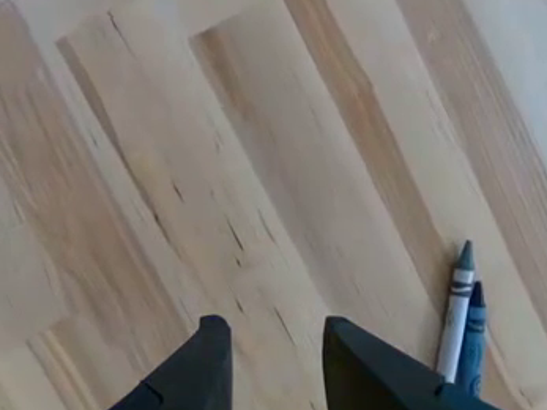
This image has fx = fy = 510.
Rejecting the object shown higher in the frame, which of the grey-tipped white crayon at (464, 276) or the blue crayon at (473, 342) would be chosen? The blue crayon
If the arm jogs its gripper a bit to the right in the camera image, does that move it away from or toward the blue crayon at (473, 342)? Toward
